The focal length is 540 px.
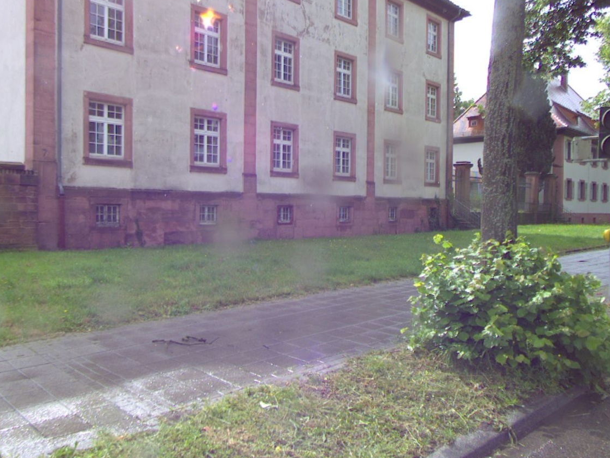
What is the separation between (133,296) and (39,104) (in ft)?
29.6

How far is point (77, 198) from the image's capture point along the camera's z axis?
14578mm

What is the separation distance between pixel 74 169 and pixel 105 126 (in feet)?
10.2

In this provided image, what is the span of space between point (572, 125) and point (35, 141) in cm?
4012

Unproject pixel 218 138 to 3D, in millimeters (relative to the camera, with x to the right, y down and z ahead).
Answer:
(-3011, -3040, 18565)

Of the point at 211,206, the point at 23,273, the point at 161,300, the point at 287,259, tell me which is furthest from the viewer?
the point at 211,206

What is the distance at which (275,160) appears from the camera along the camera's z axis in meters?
23.5

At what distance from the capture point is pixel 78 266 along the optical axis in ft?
29.8

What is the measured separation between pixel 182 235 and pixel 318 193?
22.6 feet

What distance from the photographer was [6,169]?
508 inches

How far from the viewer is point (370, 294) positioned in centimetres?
870

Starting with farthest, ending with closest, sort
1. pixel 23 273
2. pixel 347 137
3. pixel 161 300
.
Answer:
pixel 347 137, pixel 23 273, pixel 161 300

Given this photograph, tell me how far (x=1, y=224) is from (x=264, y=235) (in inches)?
373

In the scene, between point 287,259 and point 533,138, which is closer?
point 287,259

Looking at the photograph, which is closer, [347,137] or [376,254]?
[376,254]

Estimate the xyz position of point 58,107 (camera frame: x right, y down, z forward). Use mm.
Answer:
(-6703, -3169, 14015)

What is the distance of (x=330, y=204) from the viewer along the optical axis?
23.0m

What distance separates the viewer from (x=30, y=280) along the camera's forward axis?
7865 mm

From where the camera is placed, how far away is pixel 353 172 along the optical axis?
24.2m

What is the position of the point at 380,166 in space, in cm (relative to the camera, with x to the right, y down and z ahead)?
(342, -281, 2565)

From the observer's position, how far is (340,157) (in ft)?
77.7

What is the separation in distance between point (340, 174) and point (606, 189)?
37.8 meters

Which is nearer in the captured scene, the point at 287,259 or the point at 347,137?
the point at 287,259
